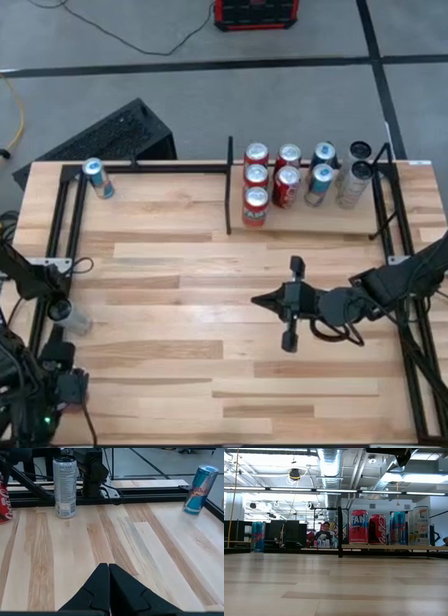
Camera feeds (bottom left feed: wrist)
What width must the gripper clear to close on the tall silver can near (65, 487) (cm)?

5.4 centimetres

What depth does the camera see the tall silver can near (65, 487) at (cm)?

49.2 centimetres

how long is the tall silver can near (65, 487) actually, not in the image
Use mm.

157 millimetres

